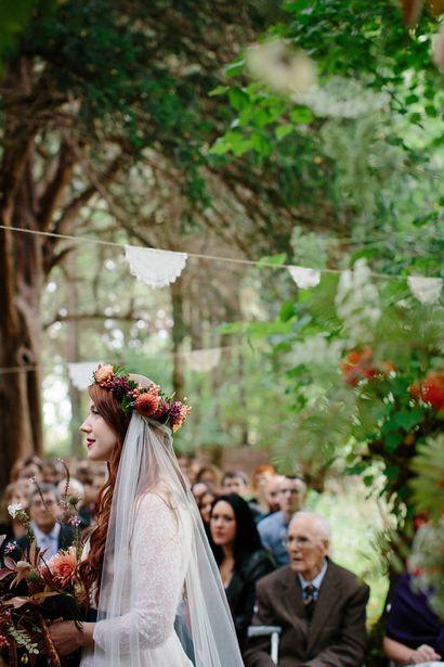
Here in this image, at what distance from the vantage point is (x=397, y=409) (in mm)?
1664

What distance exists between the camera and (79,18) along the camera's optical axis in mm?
8838

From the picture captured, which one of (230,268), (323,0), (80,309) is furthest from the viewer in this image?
(80,309)

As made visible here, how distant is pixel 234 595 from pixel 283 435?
466 cm

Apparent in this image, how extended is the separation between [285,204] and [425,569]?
9032mm

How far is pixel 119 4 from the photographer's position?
31.3 ft

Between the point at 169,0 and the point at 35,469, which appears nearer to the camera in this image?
the point at 35,469

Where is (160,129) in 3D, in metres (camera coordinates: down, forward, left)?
(-2.05, 9.07, 0.61)

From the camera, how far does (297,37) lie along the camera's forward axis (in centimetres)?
565

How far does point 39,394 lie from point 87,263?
13754 mm

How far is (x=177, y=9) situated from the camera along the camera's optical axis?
30.8 feet

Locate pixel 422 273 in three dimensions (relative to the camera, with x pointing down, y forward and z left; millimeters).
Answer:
(-373, 5644, -1259)

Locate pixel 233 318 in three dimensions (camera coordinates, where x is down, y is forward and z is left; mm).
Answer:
(-234, 13952, -176)

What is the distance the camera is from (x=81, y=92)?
8.94m

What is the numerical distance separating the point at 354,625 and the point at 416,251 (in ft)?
8.49

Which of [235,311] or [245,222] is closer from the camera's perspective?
[245,222]

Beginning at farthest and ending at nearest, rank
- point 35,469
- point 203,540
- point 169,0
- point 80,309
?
1. point 80,309
2. point 169,0
3. point 35,469
4. point 203,540

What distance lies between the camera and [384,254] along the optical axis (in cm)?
649

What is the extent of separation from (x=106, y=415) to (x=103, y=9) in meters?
6.56

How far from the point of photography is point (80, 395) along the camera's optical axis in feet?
78.9

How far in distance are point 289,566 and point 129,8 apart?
259 inches

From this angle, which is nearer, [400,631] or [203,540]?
[203,540]

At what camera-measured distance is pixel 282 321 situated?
6063mm
